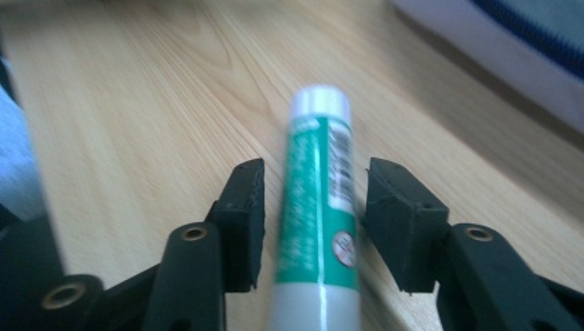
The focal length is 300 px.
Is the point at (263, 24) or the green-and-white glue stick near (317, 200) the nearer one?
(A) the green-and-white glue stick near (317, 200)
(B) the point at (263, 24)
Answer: (A)
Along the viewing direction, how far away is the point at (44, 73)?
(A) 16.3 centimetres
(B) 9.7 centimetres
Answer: (A)
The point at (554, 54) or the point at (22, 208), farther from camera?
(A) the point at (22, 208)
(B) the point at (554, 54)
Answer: (A)
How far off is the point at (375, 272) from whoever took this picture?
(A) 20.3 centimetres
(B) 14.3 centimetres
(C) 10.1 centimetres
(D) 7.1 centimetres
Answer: (C)
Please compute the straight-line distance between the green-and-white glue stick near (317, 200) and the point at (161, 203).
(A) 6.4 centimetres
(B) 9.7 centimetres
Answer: (A)
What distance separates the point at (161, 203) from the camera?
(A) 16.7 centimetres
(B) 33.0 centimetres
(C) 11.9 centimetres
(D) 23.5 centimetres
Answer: (C)
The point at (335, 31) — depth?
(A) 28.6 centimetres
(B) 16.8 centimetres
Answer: (B)
